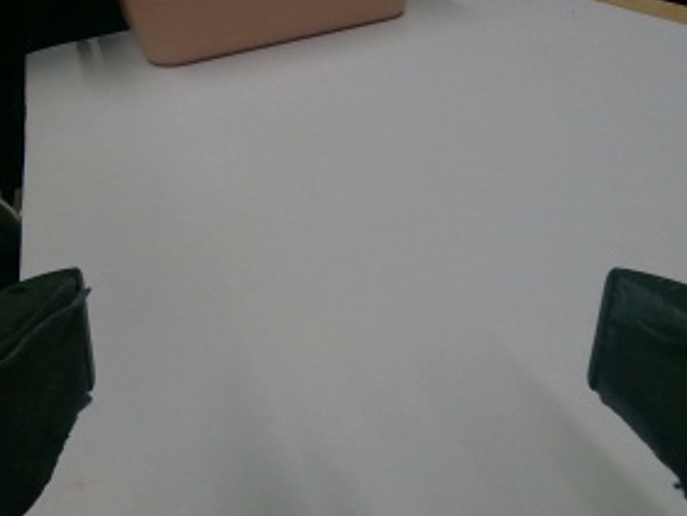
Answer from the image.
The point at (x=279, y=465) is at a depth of 16.5 cm.
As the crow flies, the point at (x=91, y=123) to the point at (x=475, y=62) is 28.0 cm.
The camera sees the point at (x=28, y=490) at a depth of 6.8 cm.
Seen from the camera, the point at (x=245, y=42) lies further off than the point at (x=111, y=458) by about 27.0 cm.
